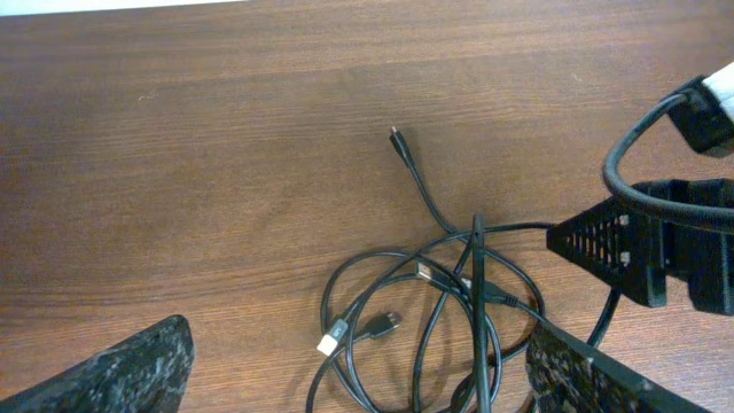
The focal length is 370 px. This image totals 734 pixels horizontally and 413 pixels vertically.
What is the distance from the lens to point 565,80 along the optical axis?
47.1cm

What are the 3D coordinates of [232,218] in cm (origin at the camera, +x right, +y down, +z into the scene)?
(-13.6, 1.1, 37.3)

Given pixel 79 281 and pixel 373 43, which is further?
pixel 373 43

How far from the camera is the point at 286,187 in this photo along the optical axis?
0.391 m

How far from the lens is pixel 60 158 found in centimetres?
40.0

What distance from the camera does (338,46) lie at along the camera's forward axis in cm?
48.8

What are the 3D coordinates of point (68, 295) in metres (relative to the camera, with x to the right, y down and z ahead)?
(-0.273, 0.080, 0.334)

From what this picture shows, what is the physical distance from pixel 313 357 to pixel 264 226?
0.438 ft

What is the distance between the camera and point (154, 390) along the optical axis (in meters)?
0.080

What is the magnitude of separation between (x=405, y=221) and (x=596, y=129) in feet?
0.865

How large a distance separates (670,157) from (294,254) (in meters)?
0.432

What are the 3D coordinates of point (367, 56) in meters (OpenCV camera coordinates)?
(-0.001, -0.195, 0.481)

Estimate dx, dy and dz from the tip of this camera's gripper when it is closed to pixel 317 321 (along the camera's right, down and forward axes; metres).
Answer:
(-0.045, 0.068, 0.235)

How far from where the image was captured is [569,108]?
1.478ft

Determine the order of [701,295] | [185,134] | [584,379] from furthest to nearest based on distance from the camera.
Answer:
[185,134]
[701,295]
[584,379]

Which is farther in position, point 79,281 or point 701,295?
point 79,281

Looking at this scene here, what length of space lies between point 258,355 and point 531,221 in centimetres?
29.0

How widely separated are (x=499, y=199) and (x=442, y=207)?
0.205ft

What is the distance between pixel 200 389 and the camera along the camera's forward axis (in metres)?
0.303

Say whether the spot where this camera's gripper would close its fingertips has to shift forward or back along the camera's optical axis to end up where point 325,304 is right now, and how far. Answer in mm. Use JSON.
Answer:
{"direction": "forward", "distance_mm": 238}

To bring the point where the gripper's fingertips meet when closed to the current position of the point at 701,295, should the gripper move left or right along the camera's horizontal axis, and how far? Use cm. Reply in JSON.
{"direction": "right", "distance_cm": 16.2}

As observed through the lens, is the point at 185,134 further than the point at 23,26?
No

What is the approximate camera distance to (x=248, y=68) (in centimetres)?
46.7

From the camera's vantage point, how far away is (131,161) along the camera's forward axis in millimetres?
401

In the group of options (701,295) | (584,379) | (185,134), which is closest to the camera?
(584,379)

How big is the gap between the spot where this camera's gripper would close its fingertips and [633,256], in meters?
0.183

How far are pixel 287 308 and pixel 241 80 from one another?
0.941 feet
